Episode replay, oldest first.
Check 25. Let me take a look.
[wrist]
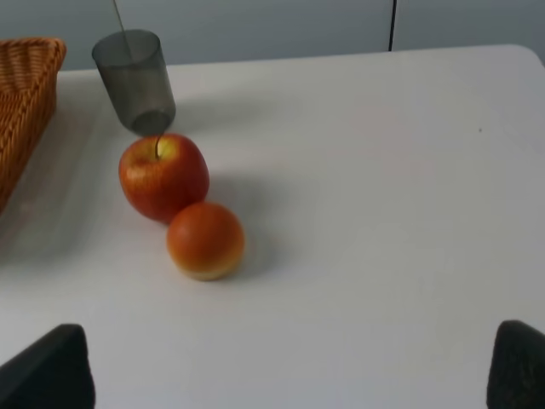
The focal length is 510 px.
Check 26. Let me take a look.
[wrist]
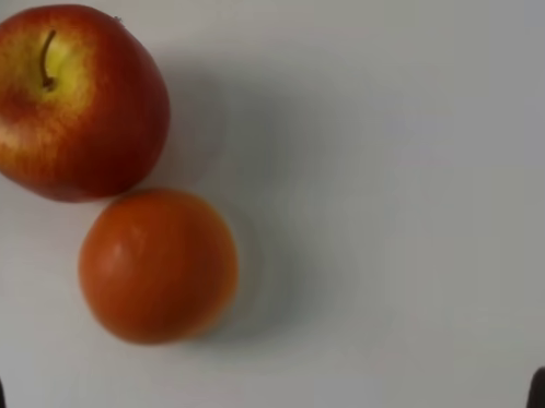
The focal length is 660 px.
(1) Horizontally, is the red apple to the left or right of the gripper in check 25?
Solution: Left.
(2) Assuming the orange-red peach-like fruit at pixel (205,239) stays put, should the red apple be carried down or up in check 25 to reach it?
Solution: Down.
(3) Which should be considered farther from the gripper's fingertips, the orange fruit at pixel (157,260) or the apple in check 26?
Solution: The apple.
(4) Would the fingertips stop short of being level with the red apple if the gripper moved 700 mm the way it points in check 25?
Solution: No.
